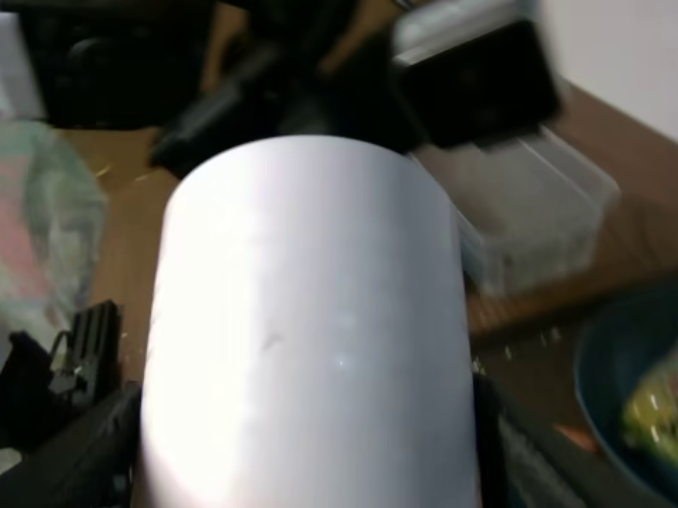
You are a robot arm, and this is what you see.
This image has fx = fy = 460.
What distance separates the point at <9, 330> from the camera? 399 millimeters
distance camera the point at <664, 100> 559 millimeters
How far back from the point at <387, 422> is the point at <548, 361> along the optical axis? 348 millimeters
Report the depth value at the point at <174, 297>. 88 millimeters
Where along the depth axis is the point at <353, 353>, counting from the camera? 77 millimeters
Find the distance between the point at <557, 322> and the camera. 445 millimeters
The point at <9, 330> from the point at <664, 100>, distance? 741 millimeters
